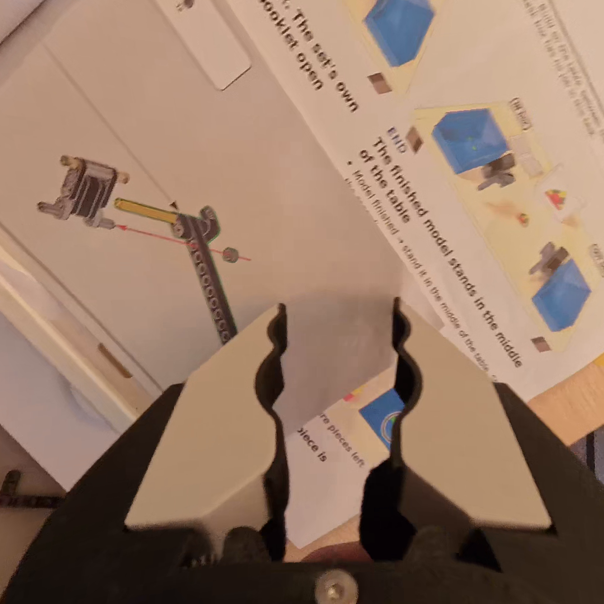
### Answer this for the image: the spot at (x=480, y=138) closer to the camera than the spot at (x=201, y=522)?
No.

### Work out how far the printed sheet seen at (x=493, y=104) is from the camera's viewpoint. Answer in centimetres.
15.2 centimeters.

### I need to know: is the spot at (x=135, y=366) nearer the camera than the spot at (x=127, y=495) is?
No.

